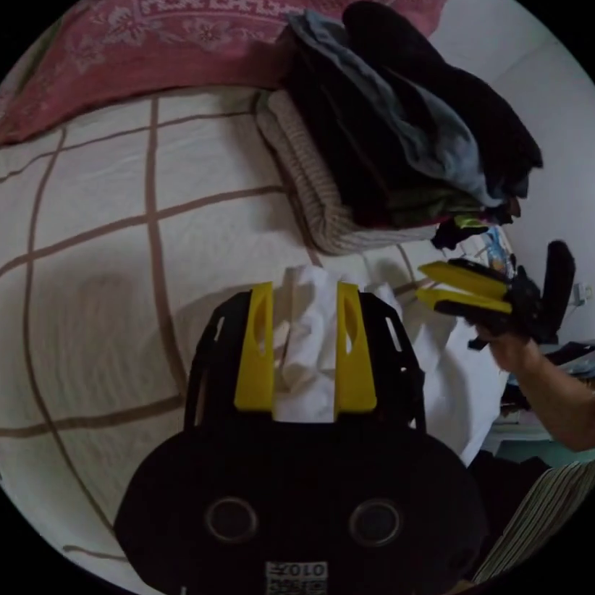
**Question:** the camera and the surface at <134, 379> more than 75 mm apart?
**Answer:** Yep

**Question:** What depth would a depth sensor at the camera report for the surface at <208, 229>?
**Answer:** 207 mm or so.

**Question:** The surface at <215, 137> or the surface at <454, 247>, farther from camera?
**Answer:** Looks like the surface at <454, 247>.

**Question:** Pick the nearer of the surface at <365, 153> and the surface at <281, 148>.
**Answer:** The surface at <365, 153>, by the look of it.

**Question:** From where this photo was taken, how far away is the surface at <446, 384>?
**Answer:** Around 288 mm.

